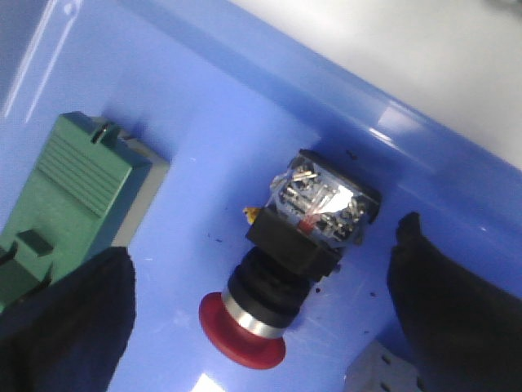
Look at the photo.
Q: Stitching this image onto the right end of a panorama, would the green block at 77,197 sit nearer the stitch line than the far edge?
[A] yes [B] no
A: A
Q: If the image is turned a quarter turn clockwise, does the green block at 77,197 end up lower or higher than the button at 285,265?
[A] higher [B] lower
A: A
